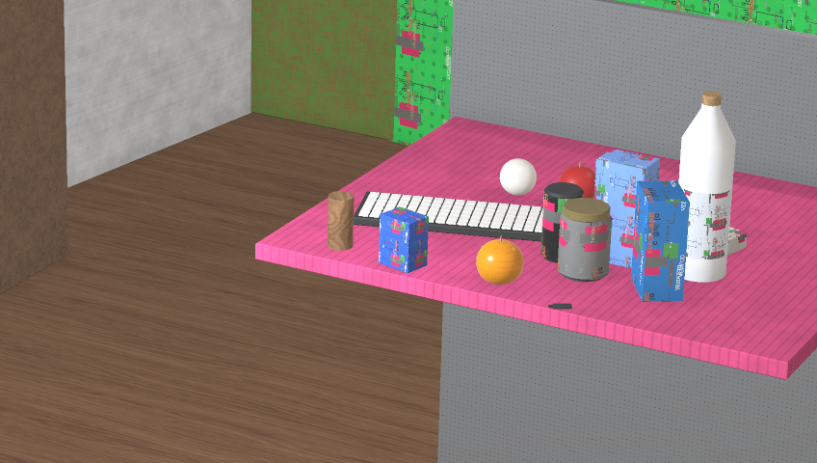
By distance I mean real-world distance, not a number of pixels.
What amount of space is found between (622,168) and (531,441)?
103.7cm

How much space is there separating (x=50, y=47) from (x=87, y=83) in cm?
65.4

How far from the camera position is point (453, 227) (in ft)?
15.511

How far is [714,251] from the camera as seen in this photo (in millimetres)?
4548

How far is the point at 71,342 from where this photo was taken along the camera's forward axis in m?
6.389

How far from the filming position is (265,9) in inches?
305.57

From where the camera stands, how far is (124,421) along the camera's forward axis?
6.015 metres

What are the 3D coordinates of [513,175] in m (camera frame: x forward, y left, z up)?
(4.874, -0.185, 0.099)

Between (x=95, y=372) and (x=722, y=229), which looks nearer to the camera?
(x=722, y=229)

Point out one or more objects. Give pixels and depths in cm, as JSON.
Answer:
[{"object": "bottle", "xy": [707, 189], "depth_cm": 450.4}, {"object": "jar", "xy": [585, 239], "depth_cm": 451.8}]

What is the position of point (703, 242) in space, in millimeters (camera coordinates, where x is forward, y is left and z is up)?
(4539, -482, -18)

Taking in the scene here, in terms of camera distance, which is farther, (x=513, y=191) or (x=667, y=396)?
(x=667, y=396)

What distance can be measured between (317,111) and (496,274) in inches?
131.67

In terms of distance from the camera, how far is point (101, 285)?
264.12 inches

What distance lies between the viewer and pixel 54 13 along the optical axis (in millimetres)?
6606

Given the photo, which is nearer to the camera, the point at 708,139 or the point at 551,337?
the point at 708,139

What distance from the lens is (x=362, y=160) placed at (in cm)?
756.0

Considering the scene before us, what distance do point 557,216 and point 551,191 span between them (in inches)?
1.67
